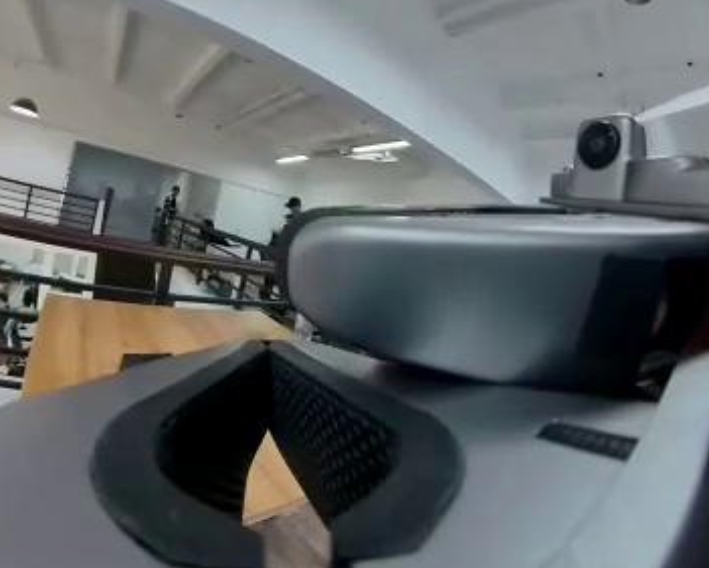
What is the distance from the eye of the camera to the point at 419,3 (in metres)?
2.015

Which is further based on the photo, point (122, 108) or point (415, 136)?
point (122, 108)

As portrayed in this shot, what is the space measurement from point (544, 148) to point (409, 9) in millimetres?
3225

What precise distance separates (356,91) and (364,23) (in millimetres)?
590

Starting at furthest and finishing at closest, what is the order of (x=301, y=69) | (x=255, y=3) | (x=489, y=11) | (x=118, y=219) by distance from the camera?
(x=118, y=219) > (x=489, y=11) > (x=301, y=69) > (x=255, y=3)

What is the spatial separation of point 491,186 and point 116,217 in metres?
6.990

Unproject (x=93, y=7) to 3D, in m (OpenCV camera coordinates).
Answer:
(-3.193, -3.395, 1.844)

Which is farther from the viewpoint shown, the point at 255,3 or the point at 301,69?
the point at 301,69

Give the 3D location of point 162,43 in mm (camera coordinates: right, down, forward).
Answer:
(-2692, -3441, 2902)

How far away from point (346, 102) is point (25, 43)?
5827 millimetres

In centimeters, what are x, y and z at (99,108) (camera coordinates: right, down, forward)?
(-505.5, -332.6, 400.2)

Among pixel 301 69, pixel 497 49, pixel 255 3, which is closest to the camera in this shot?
pixel 255 3

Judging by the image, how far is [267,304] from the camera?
1697 millimetres

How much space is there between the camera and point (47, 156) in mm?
3627

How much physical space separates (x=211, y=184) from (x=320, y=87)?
5947 mm

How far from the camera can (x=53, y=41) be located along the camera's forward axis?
2.223m

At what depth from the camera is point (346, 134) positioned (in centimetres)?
521.6

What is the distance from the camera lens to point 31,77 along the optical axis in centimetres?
271.0

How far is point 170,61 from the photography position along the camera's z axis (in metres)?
3.412

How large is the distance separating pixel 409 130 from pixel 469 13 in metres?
1.347

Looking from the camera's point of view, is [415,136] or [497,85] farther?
[497,85]

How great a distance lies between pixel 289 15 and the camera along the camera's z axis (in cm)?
123.9

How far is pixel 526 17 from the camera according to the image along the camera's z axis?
2.088 m
